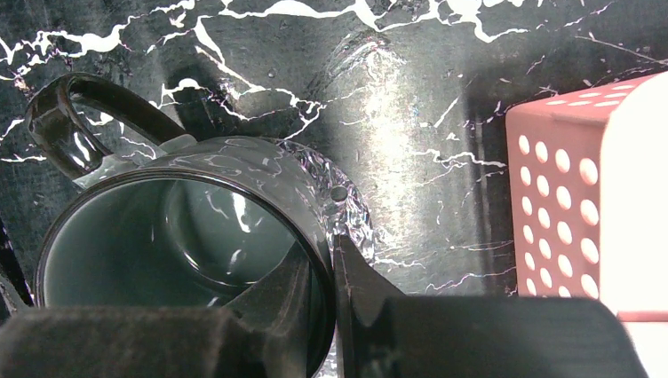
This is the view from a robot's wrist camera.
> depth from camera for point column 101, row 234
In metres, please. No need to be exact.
0.13 metres
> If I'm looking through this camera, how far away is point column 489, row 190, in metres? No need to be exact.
0.20 metres
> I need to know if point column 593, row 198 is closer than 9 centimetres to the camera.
no
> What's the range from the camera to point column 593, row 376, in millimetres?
30 millimetres
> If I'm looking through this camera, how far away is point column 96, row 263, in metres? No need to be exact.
0.13 metres
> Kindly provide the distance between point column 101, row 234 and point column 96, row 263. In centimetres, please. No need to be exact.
1 centimetre
